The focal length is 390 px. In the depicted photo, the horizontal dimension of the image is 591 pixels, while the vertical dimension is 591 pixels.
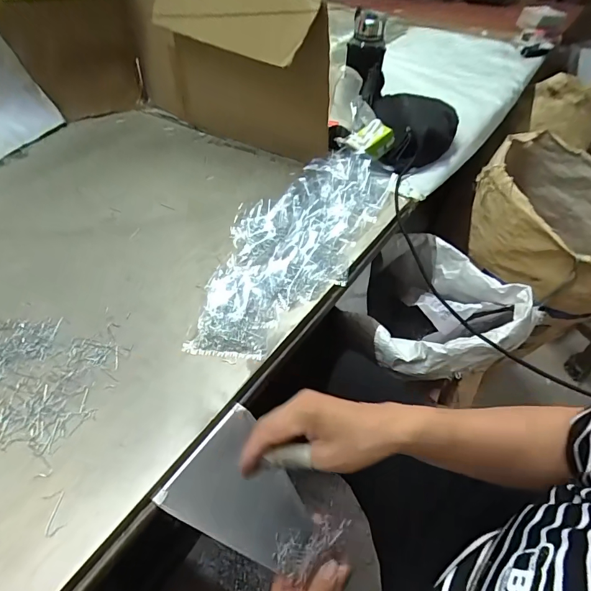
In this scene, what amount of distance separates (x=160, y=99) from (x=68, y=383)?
74.8 centimetres

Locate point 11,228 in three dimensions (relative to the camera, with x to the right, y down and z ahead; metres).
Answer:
(-0.454, -0.107, 0.614)

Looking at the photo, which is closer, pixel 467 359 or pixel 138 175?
pixel 467 359

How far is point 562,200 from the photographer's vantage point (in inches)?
40.10

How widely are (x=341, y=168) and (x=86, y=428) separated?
0.546 metres

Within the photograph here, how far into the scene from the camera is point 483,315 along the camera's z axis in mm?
668

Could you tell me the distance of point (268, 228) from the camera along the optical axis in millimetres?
573

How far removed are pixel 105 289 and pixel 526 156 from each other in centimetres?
104.0

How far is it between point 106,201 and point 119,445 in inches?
17.92

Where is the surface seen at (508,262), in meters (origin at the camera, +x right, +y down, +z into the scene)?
(0.455, -0.070, 0.849)

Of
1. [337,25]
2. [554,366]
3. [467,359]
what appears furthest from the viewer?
[337,25]

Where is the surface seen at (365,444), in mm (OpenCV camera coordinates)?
(56, 120, 313)

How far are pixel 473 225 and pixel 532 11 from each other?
1.458 meters

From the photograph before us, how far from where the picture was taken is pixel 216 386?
41.7 cm

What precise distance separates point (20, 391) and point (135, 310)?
0.148 m

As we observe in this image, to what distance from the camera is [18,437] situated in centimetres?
37.4

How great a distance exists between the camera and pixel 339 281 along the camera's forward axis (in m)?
0.528

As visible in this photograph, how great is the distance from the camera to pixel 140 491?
1.130 feet

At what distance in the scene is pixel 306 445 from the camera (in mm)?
325

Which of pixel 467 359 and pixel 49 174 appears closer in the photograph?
pixel 467 359

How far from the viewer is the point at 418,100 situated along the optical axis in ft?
2.685

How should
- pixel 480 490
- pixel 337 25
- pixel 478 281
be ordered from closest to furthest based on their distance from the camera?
pixel 480 490, pixel 478 281, pixel 337 25

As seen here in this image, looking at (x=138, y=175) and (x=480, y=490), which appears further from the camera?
(x=138, y=175)
